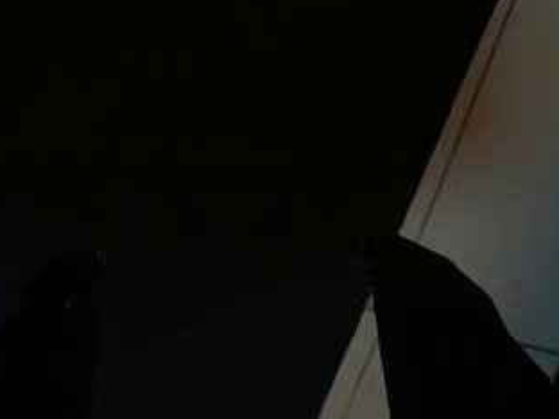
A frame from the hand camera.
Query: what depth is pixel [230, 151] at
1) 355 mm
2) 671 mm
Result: 2
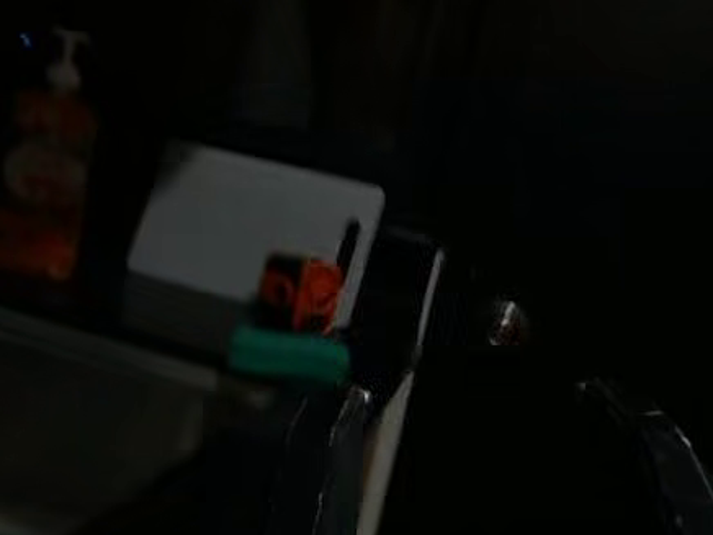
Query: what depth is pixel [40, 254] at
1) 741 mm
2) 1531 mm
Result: 1
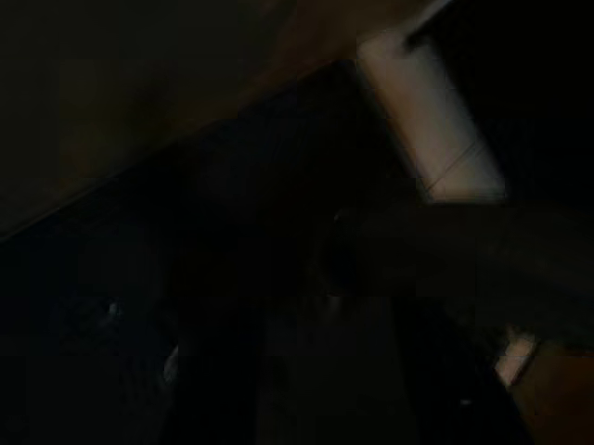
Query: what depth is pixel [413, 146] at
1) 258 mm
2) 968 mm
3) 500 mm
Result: 2
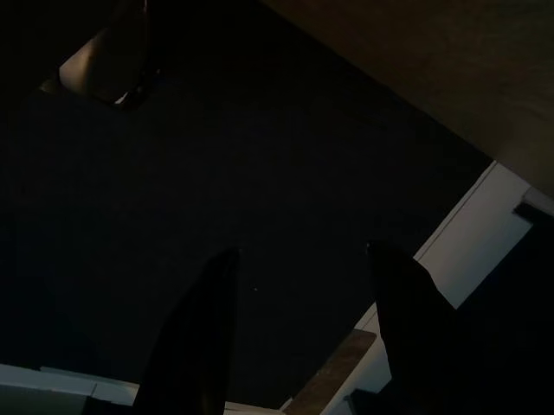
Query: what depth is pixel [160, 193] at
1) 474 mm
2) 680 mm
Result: 2
